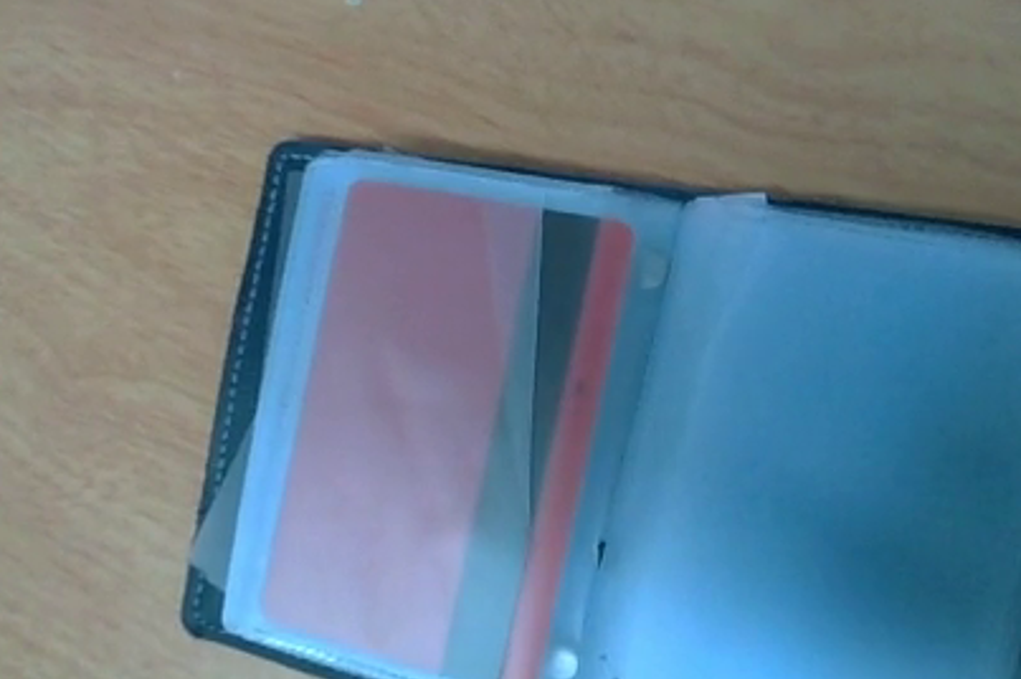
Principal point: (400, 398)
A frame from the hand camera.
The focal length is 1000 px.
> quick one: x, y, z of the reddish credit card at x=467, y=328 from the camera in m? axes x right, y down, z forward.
0.012, -0.013, 0.179
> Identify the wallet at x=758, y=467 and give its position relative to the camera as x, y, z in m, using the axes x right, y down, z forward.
0.058, 0.011, 0.160
